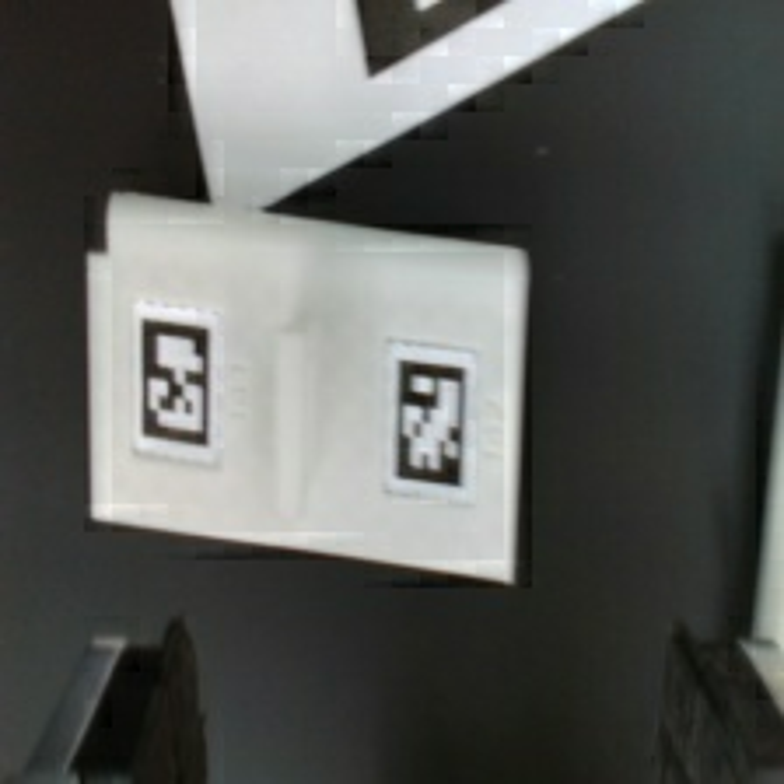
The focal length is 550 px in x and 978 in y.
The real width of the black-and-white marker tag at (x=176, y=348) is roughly 2.3 cm.
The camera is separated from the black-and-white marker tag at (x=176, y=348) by 15.9 cm.
